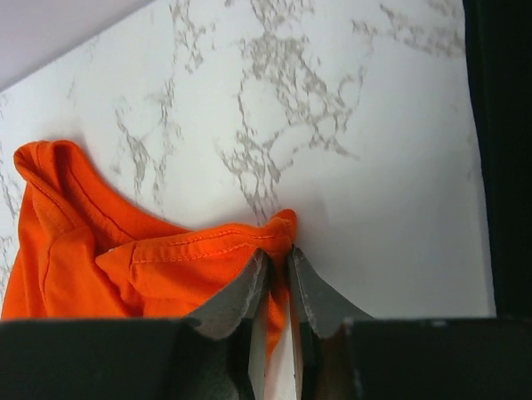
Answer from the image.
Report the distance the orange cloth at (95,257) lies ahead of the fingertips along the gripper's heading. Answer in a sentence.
The orange cloth at (95,257) is 2.6 centimetres ahead.
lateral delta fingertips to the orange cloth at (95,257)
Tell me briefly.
Looks like 10.5 centimetres left.
